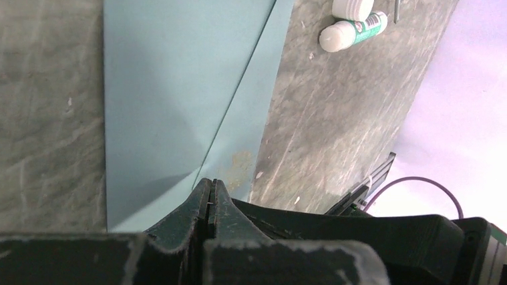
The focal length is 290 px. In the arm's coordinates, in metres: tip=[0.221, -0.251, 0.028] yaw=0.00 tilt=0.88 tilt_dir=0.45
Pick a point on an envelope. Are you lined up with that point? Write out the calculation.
Envelope: at (194, 38)
Spot straight below the gripper: (212, 183)
Error right in the picture ≈ 0.005 m (measured in the arm's xy plane; from this camera angle, the point appears left of the landing spot)
Error up in the picture ≈ 0.068 m
Picture right, in the arm's axes = (cos(yaw), sin(yaw)) = (cos(0.00), sin(0.00)) = (1.000, 0.000)
Picture up, in the arm's axes = (-sin(yaw), cos(yaw)) = (0.000, 1.000)
Move = error right × picture right + error up × picture up = 0.005 × (1.000, 0.000) + 0.068 × (0.000, 1.000) = (0.005, 0.068) m
Target = tip + move = (0.221, -0.251) + (0.005, 0.068) = (0.226, -0.183) m
Distance to move = √(0.005² + 0.068²) = 0.068 m
Lined up (within 0.02 m)? 0.068 ≥ 0.02, so no
